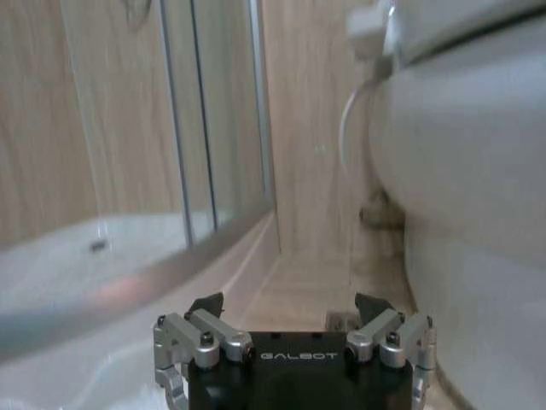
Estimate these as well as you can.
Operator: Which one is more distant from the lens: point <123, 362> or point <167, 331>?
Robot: point <123, 362>
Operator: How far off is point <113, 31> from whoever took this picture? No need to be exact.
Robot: 110 centimetres
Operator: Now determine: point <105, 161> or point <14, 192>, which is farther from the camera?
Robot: point <105, 161>
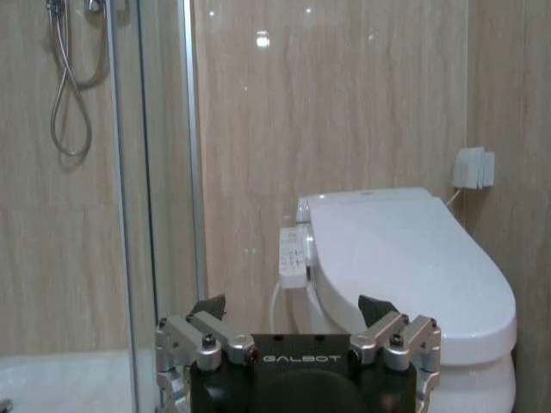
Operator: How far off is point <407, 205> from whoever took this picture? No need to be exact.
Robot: 80 centimetres
